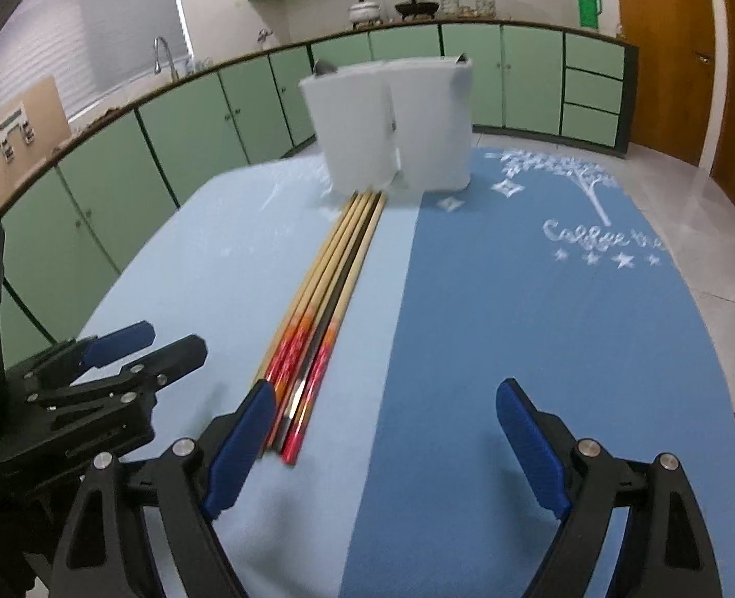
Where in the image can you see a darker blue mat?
[565,351]

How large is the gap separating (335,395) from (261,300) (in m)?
0.10

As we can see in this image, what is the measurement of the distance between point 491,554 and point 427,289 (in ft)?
0.50

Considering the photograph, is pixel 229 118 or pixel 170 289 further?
pixel 229 118

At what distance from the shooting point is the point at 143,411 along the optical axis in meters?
0.09

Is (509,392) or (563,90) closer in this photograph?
(509,392)

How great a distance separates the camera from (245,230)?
0.963ft

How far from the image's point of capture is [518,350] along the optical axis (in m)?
0.15

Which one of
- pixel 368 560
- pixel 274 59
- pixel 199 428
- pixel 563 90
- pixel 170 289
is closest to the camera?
pixel 368 560

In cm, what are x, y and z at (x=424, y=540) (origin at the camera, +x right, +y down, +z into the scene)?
(2.2, 10.0, 10.1)

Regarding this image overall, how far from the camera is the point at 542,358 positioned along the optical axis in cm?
14.7

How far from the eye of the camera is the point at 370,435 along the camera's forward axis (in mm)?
139

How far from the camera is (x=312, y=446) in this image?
140mm

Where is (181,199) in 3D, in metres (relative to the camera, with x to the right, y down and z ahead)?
(-0.903, -0.477, 1.278)

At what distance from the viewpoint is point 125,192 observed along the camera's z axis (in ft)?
3.28

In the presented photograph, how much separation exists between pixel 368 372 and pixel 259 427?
0.08 m

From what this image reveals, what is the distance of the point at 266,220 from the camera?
298 mm

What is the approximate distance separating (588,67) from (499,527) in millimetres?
2050
